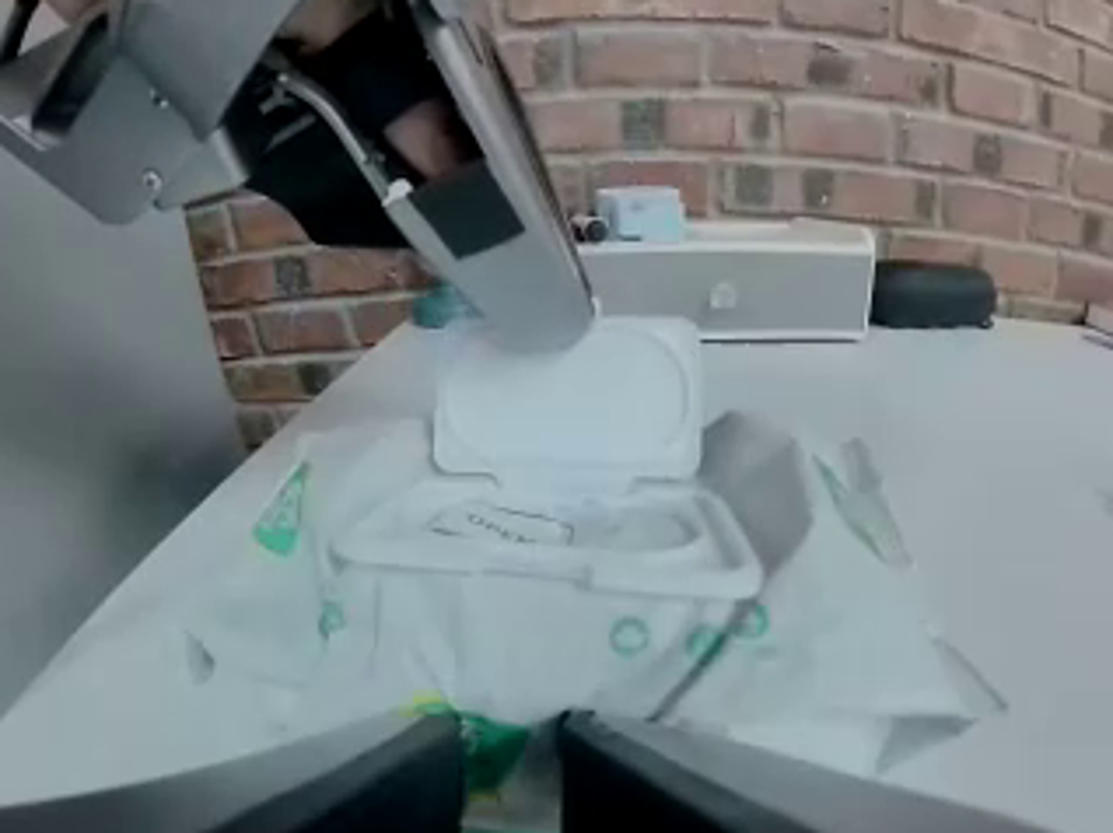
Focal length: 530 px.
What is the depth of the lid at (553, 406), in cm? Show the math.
Physical size ≈ 8.3 cm
Opposite edges: (435, 406), (701, 406)
Size in pixels = 701 - 435 = 266 px
Distance = focal length * physical size / size in pixels = 530 * 8.3 / 266 = 16.5 cm
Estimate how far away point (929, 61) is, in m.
0.35
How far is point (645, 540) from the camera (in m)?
0.14
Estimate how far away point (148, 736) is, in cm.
11.9
